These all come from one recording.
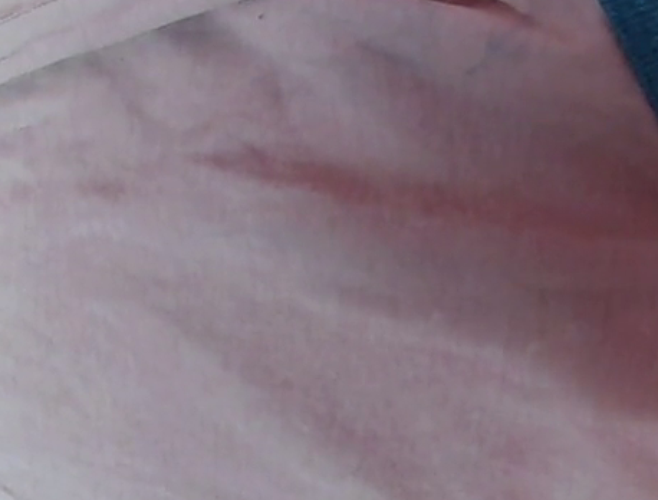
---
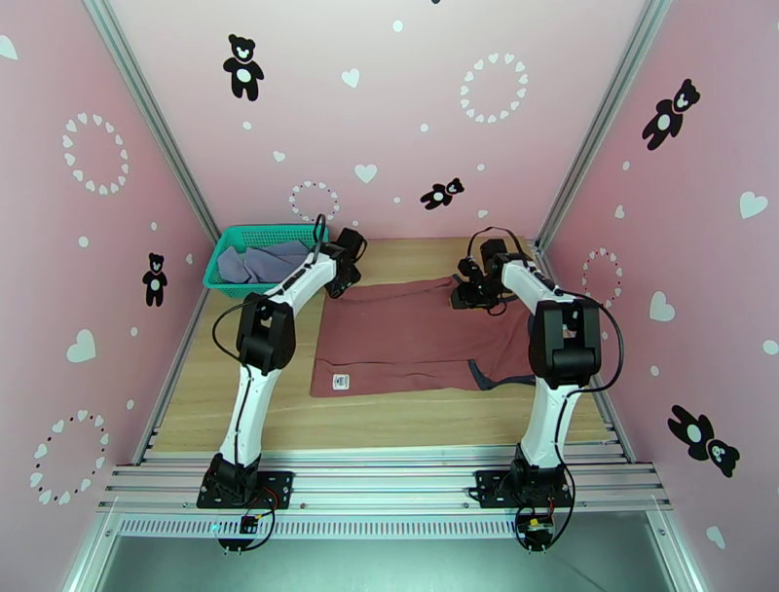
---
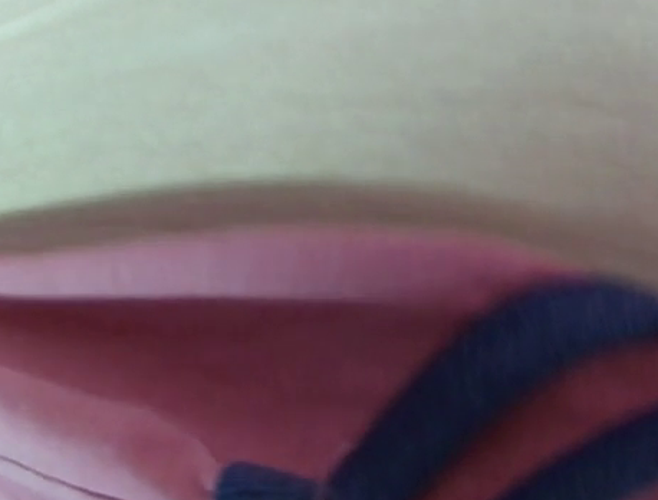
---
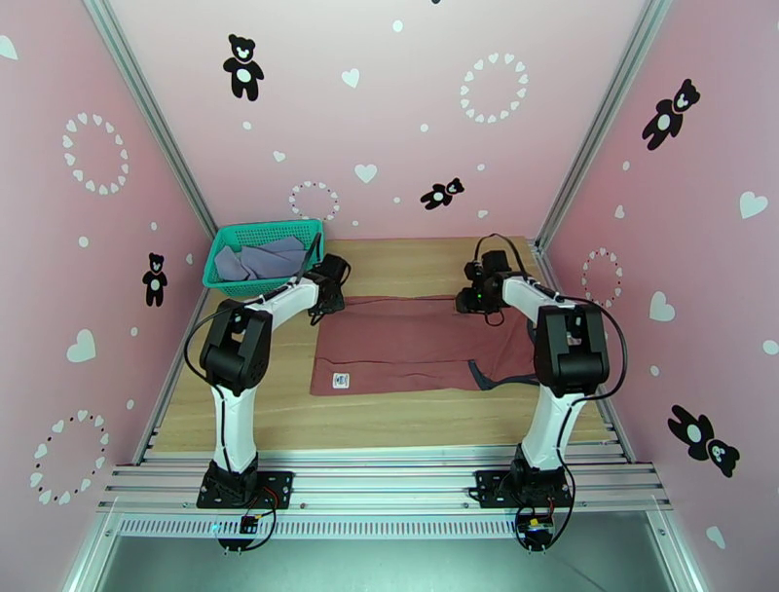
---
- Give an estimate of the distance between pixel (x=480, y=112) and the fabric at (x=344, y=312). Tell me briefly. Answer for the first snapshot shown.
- Estimated: 5.6 centimetres.
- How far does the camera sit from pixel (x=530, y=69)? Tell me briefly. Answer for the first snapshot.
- I'd say 12.4 centimetres.
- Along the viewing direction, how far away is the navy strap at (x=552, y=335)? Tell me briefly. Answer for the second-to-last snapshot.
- It's roughly 11.1 centimetres from the lens.
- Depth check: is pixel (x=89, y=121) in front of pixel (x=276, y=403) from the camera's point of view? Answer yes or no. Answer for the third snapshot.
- No.
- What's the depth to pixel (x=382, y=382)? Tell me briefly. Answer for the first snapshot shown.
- That's 14.0 centimetres.
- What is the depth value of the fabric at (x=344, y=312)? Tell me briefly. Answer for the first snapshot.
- The fabric at (x=344, y=312) sits about 14.3 centimetres away.
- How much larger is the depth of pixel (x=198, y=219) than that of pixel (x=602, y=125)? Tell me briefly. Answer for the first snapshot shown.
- Around 3.5 centimetres deeper.
